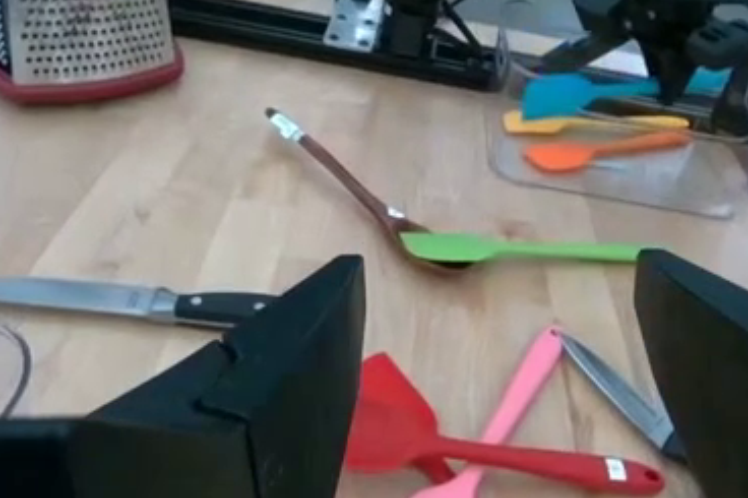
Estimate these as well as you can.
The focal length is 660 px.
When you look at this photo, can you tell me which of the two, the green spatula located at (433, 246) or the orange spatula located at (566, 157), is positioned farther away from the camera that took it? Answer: The orange spatula
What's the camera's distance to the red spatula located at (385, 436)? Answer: 32.0 cm
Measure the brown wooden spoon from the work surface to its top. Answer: 1.7 cm
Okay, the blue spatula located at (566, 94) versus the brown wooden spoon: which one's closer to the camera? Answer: The brown wooden spoon
